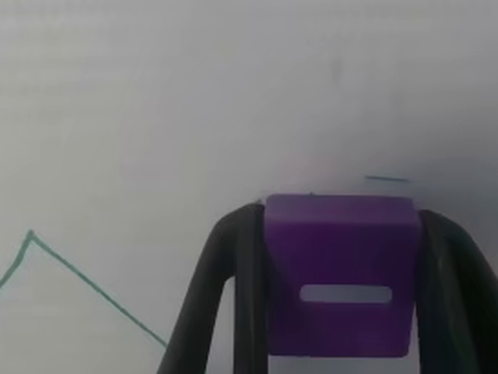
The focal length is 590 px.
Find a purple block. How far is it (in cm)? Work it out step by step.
Location: (342, 239)
Edges: (342, 197), (342, 356)
Size in the image = 356 - 197 = 159 px
Real size ≈ 3.3 cm
Depth = focal length * real size / size in the image = 590 * 3.3 / 159 = 12.2 cm
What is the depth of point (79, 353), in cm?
13.6
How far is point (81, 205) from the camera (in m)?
0.121
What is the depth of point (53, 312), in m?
0.132
